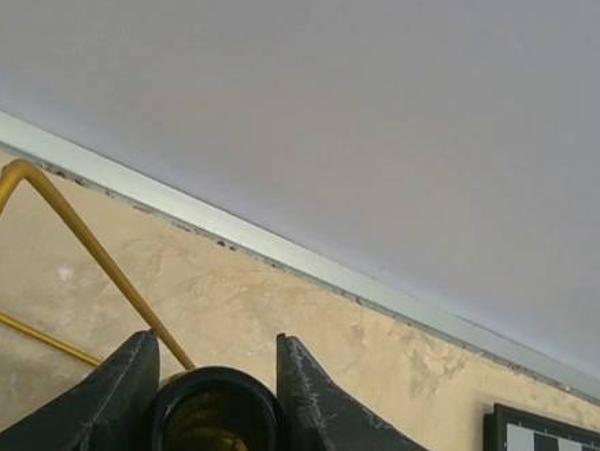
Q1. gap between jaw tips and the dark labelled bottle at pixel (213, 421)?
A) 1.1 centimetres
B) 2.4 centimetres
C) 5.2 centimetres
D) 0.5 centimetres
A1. B

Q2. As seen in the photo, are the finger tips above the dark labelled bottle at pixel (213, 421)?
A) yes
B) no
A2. A

